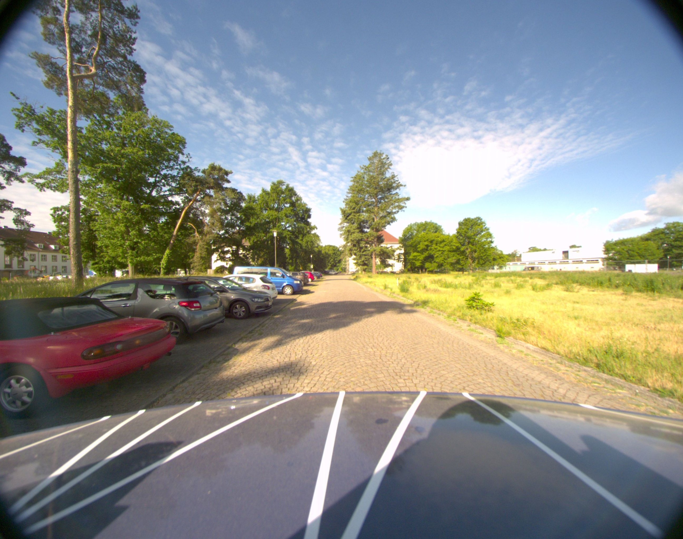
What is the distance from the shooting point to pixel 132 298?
521cm

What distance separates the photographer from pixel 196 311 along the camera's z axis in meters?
5.43

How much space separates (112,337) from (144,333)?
1.18 feet

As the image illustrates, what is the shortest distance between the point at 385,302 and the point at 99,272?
6870 cm

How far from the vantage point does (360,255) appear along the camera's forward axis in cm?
5695

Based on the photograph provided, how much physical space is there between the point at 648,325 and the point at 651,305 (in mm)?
5348

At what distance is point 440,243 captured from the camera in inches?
2282

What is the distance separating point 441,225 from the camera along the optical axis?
252 ft

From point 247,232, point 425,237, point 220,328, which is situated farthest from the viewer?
point 425,237

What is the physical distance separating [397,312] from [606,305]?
28.4 ft

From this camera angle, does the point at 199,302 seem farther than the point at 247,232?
No

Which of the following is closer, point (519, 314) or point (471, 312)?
point (471, 312)

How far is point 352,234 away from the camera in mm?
57226

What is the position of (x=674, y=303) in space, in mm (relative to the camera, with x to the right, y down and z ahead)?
(13597, 1301, 9827)

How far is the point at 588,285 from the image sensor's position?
15.7 meters

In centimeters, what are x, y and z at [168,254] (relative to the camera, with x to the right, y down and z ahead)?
(-2673, -266, 3676)

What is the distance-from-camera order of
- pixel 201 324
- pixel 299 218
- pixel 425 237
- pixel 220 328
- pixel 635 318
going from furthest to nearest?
pixel 299 218
pixel 425 237
pixel 635 318
pixel 220 328
pixel 201 324

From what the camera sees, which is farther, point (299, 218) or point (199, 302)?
point (299, 218)

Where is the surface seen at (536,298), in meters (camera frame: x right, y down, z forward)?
(9.84, 1.33, 12.19)

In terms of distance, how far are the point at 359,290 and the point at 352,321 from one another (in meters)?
12.1

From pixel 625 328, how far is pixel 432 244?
57839mm

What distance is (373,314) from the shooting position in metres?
9.04

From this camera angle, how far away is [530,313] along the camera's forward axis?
27.8ft
